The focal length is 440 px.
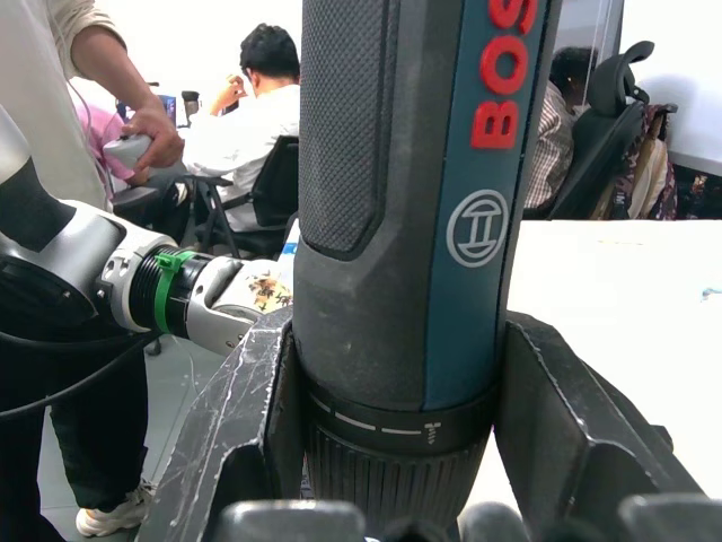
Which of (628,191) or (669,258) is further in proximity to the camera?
(628,191)

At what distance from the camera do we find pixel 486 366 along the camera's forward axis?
0.074m

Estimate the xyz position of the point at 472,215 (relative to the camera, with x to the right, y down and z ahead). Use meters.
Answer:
(0.015, -0.008, 0.062)

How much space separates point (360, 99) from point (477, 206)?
21mm

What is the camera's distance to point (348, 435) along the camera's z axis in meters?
0.074

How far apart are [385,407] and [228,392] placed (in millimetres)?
24

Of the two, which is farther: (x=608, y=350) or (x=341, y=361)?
(x=608, y=350)

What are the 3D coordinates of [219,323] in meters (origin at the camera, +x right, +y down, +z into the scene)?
(-0.081, 0.029, 0.247)

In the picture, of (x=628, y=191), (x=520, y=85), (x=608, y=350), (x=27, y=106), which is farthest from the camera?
(x=628, y=191)

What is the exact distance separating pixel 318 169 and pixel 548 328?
4.7 cm

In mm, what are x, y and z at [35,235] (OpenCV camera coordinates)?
(-187, -20, 248)

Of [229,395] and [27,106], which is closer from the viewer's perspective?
[229,395]

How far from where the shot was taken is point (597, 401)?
0.202 ft

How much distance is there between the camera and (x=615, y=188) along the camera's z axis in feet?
3.523

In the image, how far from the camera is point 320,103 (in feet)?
0.203

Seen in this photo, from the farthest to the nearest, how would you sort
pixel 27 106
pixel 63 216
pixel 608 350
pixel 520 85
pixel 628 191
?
1. pixel 628 191
2. pixel 27 106
3. pixel 608 350
4. pixel 63 216
5. pixel 520 85

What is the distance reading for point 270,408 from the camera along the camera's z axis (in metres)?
0.061

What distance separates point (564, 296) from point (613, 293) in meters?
0.057

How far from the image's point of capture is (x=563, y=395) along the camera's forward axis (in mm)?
62

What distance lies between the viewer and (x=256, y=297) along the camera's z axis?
0.247 m

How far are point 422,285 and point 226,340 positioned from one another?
21.2cm

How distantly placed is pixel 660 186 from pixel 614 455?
1225 millimetres

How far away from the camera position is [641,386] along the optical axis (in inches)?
12.66
